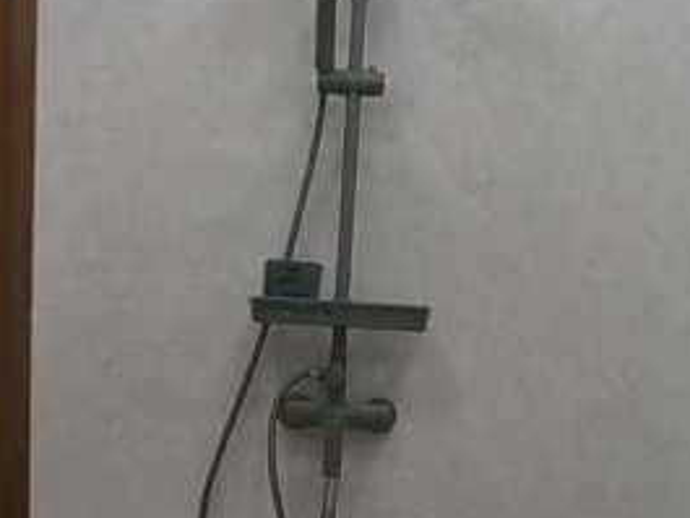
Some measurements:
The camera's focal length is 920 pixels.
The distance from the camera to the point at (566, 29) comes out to 5.3 feet.
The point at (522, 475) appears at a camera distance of 5.0 feet.
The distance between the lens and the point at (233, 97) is 5.2 feet.
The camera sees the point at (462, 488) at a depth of 5.0 feet.
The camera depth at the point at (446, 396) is 5.1 feet.
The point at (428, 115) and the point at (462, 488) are 2.1 feet apart.
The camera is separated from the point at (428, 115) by 5.2 feet.
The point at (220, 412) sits 5.1 feet from the camera.
